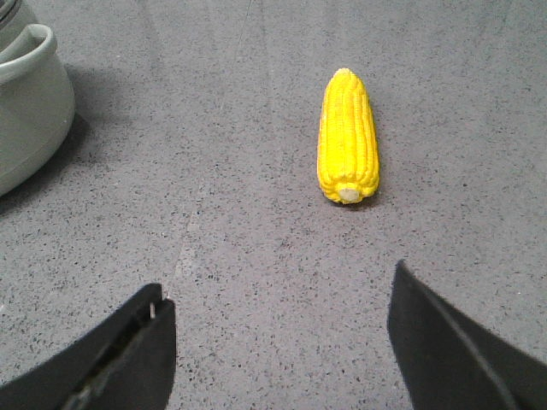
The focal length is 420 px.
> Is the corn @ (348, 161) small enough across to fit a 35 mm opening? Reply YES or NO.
NO.
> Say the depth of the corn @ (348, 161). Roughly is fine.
Approx. 0.34 m.
